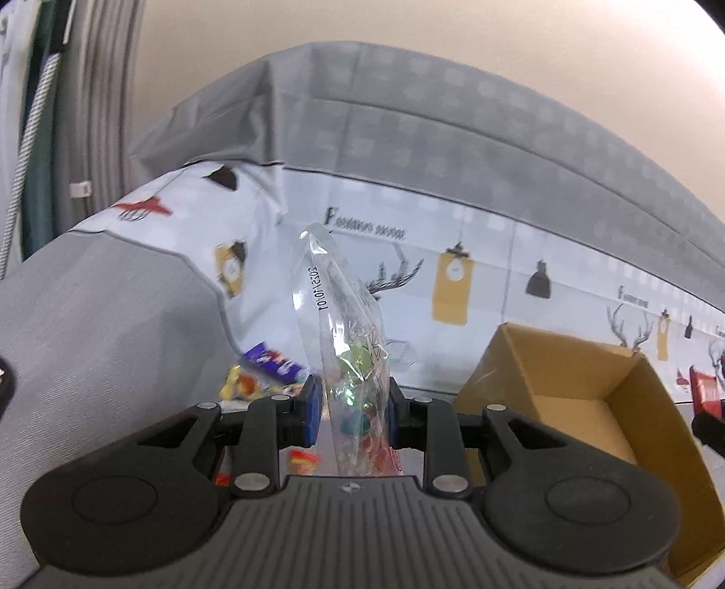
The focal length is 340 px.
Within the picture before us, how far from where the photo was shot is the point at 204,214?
0.36m

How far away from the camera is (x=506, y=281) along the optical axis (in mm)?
546

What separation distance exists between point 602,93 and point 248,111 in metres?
0.80

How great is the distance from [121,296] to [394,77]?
51.7 centimetres

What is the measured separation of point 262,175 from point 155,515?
1.708 feet

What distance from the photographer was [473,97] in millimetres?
478

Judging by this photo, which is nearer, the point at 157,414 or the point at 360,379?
the point at 360,379

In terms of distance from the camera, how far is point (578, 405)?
0.41 m

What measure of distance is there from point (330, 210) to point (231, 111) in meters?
0.25

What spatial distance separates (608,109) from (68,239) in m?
1.04

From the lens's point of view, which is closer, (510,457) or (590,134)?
(510,457)

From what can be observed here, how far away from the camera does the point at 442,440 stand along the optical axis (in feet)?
0.26

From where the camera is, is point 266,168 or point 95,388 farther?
point 266,168

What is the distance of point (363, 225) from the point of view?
0.53m

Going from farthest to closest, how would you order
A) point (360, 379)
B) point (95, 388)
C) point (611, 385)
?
point (611, 385) > point (95, 388) > point (360, 379)

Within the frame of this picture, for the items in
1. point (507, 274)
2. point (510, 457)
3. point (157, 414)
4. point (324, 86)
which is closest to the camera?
point (510, 457)

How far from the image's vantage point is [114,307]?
0.683 feet

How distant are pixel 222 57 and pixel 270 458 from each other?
82.5 cm

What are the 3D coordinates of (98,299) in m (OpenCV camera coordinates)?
(-0.194, -0.004, 0.203)

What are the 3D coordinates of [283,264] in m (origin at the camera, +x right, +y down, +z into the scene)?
(-0.110, -0.062, 0.520)

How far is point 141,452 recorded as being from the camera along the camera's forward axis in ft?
0.21

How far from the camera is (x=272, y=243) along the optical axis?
0.51 m

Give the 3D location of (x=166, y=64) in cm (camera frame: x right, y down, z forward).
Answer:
(-45.7, -58.6, 56.8)
